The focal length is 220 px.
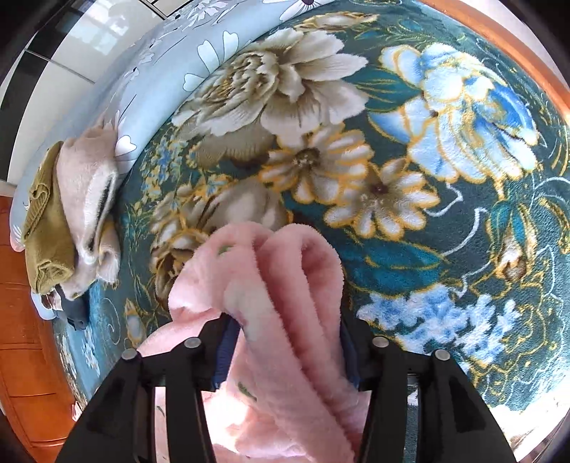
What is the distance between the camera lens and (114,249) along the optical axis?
0.27 meters

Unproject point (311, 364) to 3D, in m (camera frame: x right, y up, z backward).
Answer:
(0.012, -0.052, -0.084)

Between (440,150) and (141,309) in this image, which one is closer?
(440,150)

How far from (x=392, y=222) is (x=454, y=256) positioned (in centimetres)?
5.6

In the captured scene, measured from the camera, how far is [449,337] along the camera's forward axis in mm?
119

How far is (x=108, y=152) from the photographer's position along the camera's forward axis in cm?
25.8

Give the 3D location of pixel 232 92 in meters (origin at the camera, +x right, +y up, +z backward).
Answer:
(-0.069, 0.205, -0.236)

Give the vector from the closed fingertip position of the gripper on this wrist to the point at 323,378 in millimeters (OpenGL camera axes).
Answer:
(16, -21, 48)

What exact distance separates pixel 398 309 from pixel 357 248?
0.06 metres

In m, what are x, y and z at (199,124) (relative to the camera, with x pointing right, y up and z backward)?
(-0.115, 0.164, -0.249)

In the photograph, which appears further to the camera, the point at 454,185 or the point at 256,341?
the point at 454,185

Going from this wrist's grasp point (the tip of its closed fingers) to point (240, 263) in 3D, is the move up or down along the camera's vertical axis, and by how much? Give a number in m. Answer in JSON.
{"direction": "up", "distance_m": 0.028}

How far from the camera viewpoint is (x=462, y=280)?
121 mm

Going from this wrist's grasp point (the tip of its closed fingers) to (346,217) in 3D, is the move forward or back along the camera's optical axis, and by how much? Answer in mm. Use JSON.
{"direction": "forward", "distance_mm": 34}

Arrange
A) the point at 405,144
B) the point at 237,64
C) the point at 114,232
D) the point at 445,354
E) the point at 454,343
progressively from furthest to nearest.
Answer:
the point at 114,232, the point at 237,64, the point at 405,144, the point at 454,343, the point at 445,354

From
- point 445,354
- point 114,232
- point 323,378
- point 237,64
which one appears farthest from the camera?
point 114,232

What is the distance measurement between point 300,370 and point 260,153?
0.629ft

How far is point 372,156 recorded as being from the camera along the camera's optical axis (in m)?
0.16

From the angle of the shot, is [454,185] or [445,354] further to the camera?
[454,185]

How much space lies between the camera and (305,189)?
18.0 centimetres

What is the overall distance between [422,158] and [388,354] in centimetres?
15.1

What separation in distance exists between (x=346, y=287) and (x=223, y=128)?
0.22 m

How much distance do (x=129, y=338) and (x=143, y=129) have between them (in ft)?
1.12

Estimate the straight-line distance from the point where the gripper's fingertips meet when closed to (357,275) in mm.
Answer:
61

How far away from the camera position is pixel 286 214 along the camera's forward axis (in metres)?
0.18

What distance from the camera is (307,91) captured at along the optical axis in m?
0.19

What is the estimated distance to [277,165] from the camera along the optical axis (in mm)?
194
